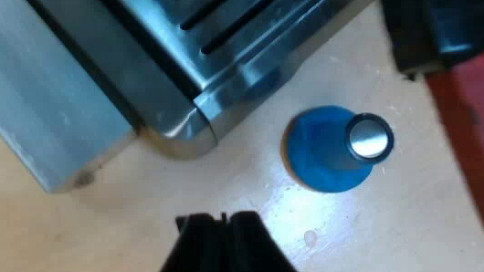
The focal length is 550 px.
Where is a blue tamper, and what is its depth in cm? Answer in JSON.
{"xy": [331, 151], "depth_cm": 28.0}
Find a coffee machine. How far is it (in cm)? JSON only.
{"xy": [184, 124], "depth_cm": 27.0}
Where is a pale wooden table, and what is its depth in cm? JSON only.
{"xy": [28, 256], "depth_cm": 31.0}
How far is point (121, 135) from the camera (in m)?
0.270
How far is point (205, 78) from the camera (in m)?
0.270
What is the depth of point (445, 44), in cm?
12.2
